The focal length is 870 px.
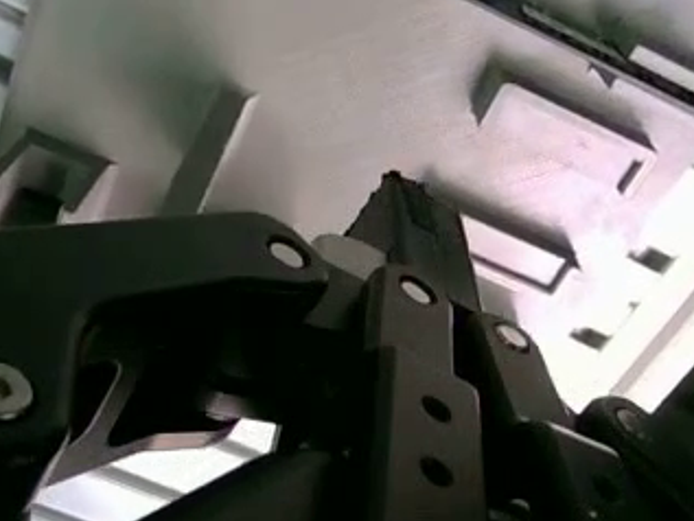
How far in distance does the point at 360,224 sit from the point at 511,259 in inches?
5.88

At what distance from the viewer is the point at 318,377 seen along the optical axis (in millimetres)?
112

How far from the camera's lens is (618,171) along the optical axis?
28.4 cm

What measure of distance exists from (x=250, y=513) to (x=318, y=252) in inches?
2.50

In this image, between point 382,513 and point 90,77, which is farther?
point 90,77

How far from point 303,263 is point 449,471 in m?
0.05

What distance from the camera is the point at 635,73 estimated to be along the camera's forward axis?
0.26 meters

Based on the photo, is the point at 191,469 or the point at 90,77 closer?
the point at 90,77

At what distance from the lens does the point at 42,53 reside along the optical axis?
0.28m

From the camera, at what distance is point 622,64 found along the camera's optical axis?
25.6 cm

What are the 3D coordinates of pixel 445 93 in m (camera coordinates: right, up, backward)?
(0.032, 0.054, -0.282)

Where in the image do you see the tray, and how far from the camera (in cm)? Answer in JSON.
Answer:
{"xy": [301, 55], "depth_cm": 27.8}

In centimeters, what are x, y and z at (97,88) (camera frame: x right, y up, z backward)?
(-8.2, 5.6, -28.7)

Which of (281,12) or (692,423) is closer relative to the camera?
(281,12)

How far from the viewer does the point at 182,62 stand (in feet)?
0.92

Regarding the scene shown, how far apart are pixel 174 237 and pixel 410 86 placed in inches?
7.26

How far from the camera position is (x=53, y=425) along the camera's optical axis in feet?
0.25

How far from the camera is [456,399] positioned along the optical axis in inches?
3.95

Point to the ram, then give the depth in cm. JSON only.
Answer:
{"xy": [563, 18], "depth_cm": 26.9}
